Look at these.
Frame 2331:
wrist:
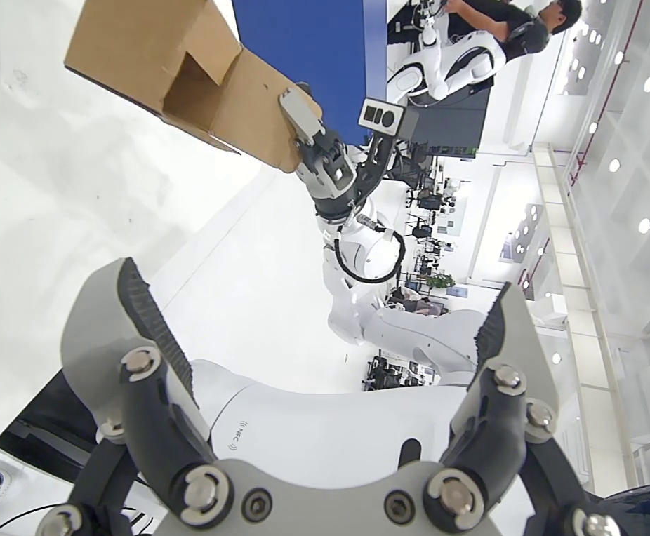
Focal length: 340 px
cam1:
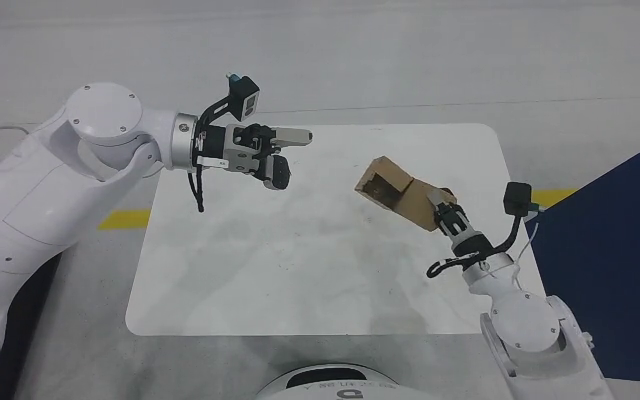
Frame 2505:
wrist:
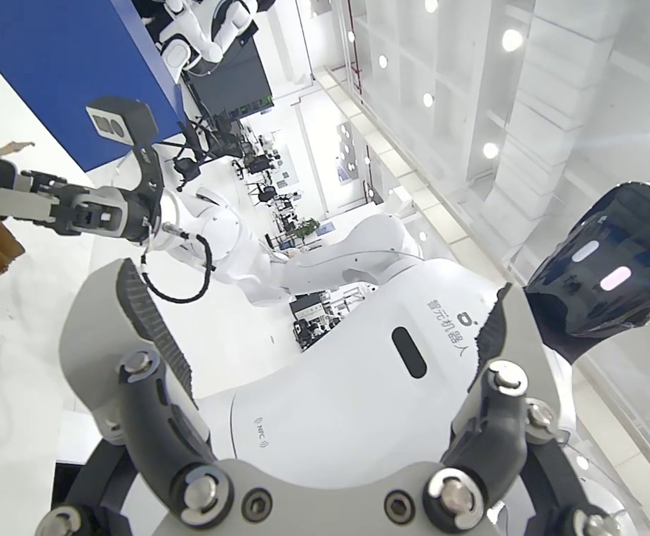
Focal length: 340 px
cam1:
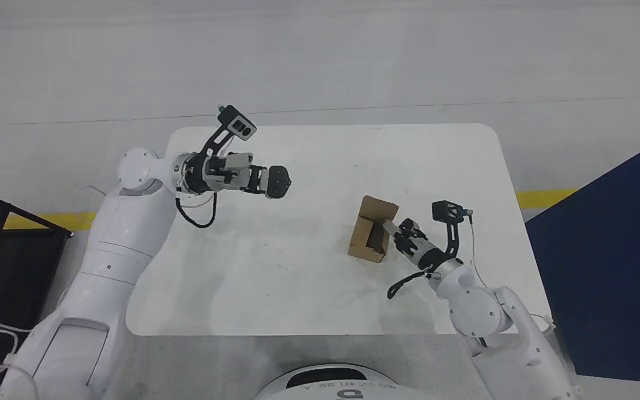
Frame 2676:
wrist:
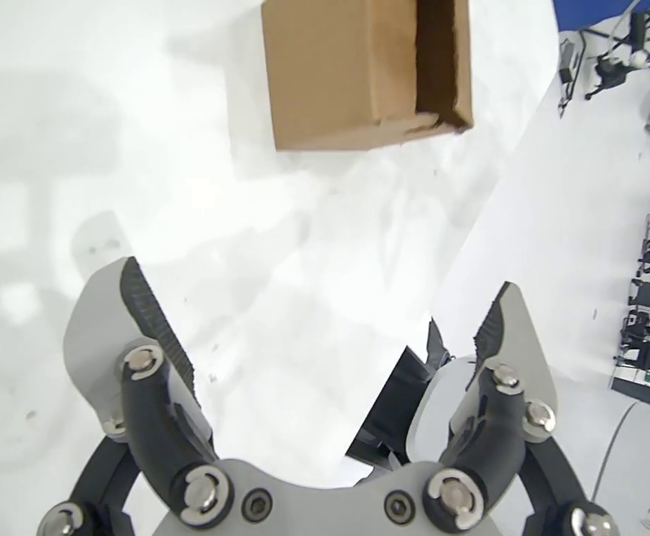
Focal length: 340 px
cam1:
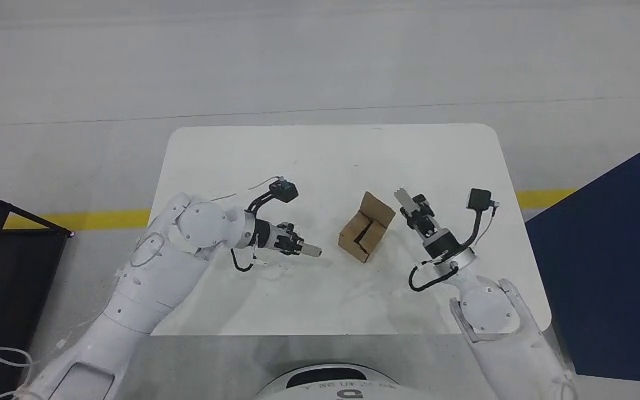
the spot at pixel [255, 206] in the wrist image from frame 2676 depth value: 20 cm.
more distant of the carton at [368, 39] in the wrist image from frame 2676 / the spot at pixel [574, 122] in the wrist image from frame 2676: The spot at pixel [574, 122] in the wrist image from frame 2676.
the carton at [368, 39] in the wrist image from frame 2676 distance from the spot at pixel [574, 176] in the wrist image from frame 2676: 340 cm.
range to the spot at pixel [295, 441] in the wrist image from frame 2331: 42 cm.
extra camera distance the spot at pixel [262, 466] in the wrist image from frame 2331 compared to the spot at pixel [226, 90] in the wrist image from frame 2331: 13 cm.
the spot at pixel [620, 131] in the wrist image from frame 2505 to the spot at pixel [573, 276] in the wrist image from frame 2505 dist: 392 cm.
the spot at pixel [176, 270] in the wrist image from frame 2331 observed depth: 154 cm.
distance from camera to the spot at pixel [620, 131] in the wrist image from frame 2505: 312 cm.
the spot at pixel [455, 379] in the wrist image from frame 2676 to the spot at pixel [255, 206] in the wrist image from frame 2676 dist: 35 cm.
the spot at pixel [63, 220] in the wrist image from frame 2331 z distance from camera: 37 cm.
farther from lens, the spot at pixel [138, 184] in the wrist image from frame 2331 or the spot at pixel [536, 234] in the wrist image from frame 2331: The spot at pixel [536, 234] in the wrist image from frame 2331.
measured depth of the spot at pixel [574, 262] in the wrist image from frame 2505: 46 cm.
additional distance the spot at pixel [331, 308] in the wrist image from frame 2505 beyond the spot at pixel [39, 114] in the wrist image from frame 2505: 591 cm.
